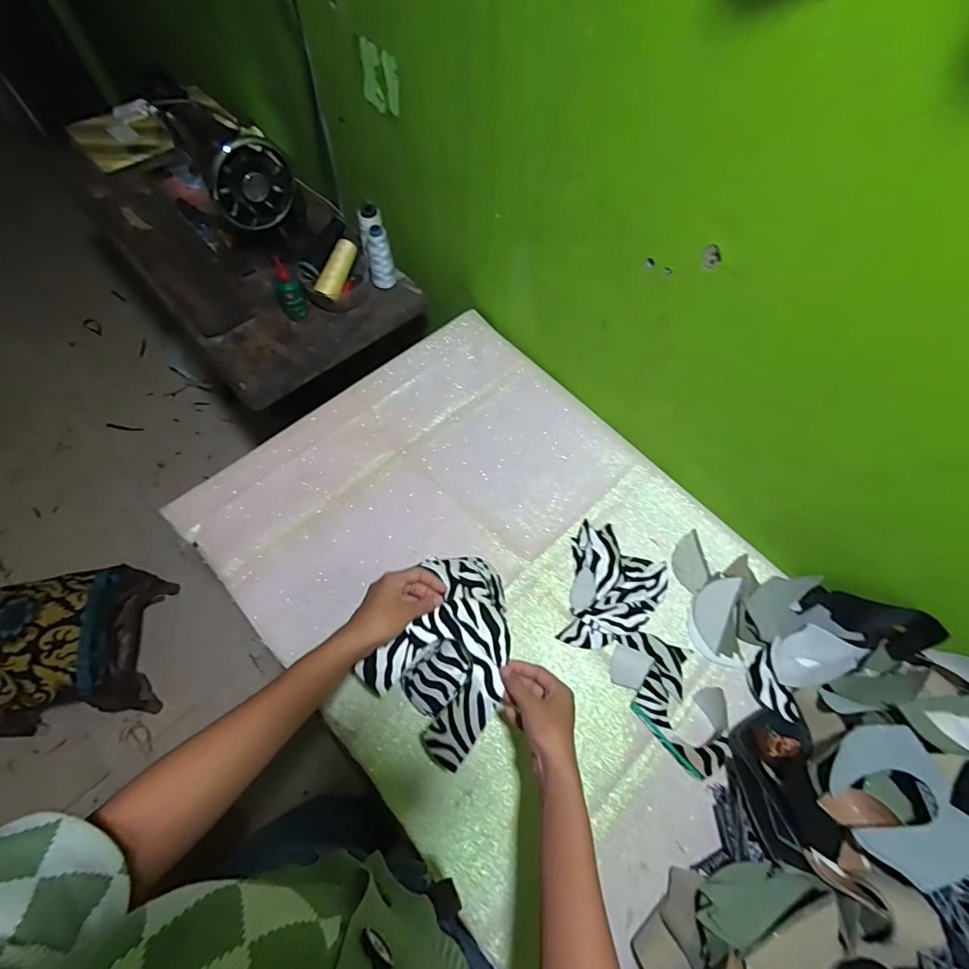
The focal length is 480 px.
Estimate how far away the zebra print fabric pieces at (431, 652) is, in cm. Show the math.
Edges: (475, 557), (452, 772)
Real size ≈ 26.3 cm
Size in the image = √((475 − 452)² + (772 − 557)²) = 216 px
Distance = focal length × real size / size in the image = 480 × 26.3 / 216 = 58.4 cm
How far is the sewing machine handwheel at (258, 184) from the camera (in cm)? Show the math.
Edges: (253, 136), (254, 232)
Real size ≈ 15.8 cm
Size in the image = √((254 − 253)² + (232 − 136)²) = 96 px
Distance = focal length × real size / size in the image = 480 × 15.8 / 96 = 79.0 cm
